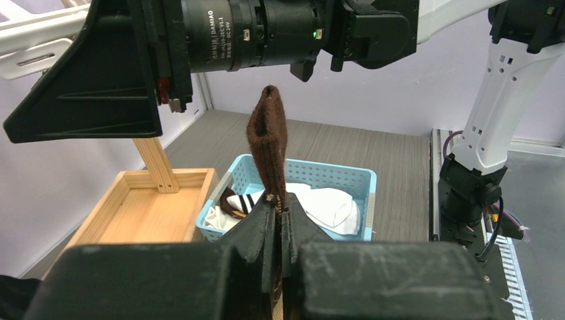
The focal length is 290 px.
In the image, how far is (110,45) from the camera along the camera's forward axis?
0.495 feet

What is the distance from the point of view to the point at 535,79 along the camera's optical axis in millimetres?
361

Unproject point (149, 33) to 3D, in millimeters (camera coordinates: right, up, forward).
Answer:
(-68, 66, 146)

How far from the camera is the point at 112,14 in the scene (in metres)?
0.145

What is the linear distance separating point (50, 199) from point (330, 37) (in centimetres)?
65.9

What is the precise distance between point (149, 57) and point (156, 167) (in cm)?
51.1

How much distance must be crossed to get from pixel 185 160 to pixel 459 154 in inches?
25.05

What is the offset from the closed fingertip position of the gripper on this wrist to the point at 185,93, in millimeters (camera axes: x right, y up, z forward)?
(-58, 61, 30)

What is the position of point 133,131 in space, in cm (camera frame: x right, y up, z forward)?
(-8.9, 1.9, 17.2)

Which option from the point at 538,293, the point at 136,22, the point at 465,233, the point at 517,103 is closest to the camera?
the point at 136,22

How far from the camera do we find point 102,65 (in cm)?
15.4

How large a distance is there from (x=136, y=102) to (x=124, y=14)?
1.82 inches

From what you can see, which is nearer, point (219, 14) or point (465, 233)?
point (219, 14)

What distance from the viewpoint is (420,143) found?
75.6cm

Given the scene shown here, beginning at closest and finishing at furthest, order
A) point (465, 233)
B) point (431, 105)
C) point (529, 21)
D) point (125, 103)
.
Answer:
1. point (125, 103)
2. point (529, 21)
3. point (465, 233)
4. point (431, 105)

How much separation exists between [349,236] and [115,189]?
523mm

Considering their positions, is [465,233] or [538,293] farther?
[465,233]

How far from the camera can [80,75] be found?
0.153 metres

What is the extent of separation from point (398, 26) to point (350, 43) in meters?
0.038

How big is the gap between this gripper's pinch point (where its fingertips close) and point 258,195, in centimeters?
46.1

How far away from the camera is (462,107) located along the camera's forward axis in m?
0.732

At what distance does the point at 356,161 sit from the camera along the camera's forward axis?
72.0cm

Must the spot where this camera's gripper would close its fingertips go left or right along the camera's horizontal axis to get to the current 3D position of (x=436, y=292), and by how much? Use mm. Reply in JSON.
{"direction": "right", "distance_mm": 19}

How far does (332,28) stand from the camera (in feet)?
0.715

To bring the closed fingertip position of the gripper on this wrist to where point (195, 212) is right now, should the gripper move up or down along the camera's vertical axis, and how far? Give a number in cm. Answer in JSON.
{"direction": "down", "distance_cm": 8.1}

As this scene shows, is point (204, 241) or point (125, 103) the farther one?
point (204, 241)

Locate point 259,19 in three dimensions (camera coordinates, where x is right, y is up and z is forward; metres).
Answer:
(-0.015, 0.095, 0.192)
